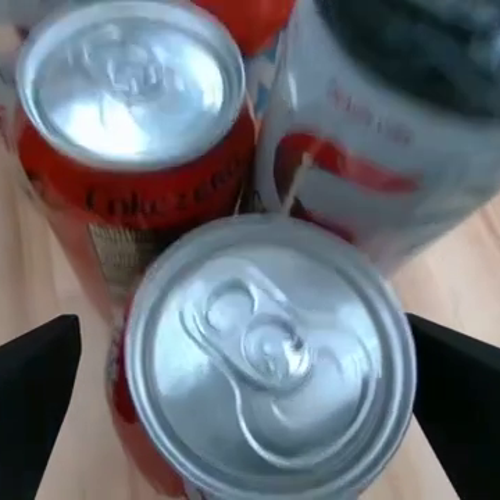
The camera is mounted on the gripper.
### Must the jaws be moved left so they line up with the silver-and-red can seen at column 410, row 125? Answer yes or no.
no

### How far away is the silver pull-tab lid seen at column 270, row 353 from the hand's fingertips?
about 26 mm

